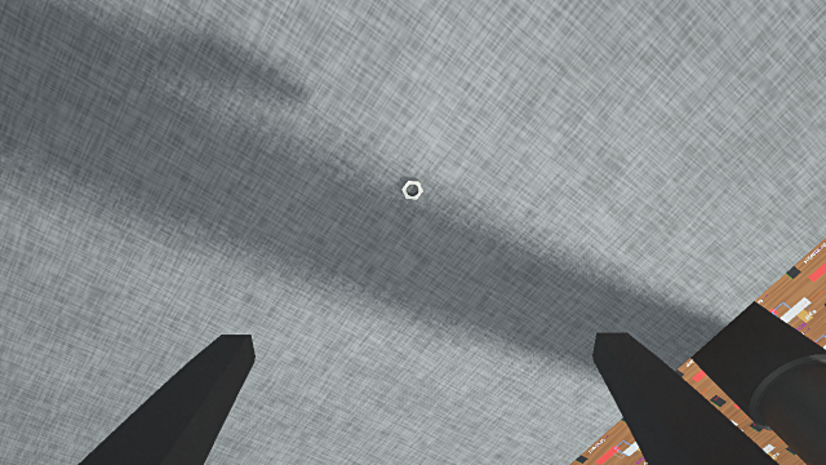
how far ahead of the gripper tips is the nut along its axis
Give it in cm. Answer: 18.2
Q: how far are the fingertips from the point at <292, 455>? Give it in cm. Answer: 34.4
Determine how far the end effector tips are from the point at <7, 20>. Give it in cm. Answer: 30.6
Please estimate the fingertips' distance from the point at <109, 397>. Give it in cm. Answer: 36.2
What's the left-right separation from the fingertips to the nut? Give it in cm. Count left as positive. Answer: 0.6
